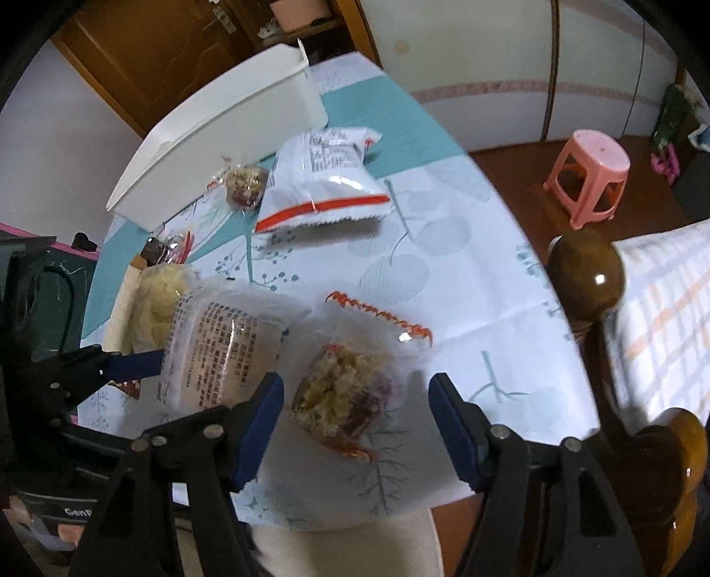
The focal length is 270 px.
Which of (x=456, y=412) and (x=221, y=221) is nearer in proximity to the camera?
(x=456, y=412)

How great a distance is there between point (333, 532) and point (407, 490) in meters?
0.05

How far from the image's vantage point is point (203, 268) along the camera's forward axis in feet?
0.75

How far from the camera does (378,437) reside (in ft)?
0.44

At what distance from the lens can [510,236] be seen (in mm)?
153

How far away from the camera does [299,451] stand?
0.14 meters

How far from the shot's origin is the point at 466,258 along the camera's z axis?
0.516 ft

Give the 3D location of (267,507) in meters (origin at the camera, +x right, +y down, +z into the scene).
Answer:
(-0.056, 0.128, 0.130)

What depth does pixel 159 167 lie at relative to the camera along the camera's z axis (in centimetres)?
21.3

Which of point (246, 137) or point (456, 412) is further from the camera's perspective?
point (246, 137)

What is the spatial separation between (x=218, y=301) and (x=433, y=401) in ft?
0.42

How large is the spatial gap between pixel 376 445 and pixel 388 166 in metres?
0.20

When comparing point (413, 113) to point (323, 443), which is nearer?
point (323, 443)

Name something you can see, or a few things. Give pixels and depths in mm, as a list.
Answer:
- small nut cake packet (344, 400): 121 mm
- white bin (222, 129): 205 mm

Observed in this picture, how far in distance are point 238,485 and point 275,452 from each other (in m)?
0.09

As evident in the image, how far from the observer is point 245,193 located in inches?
8.49

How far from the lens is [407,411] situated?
135mm

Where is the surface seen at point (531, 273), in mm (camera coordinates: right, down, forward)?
(108, -20, 141)
